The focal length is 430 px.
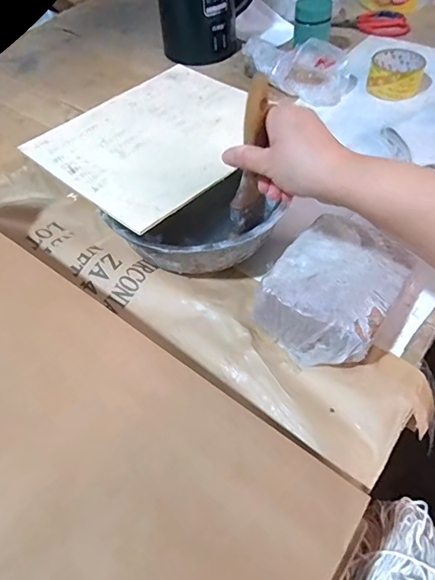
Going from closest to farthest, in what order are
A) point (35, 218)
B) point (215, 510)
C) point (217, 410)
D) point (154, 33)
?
point (215, 510) → point (217, 410) → point (35, 218) → point (154, 33)

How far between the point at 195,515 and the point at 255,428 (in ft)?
0.256

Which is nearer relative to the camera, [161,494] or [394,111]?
[161,494]

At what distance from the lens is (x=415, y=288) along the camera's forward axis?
0.475 metres

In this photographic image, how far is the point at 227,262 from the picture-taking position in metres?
0.470

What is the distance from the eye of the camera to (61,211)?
57.9 centimetres

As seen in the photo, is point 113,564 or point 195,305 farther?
point 195,305

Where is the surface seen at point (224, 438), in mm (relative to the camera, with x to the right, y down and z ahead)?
(5, 117, 342)

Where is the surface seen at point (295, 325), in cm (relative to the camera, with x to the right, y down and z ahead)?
(7.3, 3.3, 40.3)

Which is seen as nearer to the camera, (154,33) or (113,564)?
(113,564)

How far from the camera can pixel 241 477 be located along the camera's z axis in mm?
330

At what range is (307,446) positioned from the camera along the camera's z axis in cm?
37.3

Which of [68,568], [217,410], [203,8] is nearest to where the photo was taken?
[68,568]

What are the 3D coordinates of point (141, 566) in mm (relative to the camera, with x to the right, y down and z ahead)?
(-51, 187, 293)

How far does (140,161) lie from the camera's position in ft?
1.676

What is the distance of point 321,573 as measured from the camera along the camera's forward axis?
0.996 feet

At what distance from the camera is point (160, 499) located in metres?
0.318

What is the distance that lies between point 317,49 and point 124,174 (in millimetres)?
455

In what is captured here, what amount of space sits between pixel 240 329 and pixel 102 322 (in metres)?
0.138

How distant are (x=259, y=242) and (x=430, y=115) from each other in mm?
381

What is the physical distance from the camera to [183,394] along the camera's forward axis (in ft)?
1.173

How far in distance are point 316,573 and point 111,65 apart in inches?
35.41

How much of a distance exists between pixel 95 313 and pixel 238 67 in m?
0.654
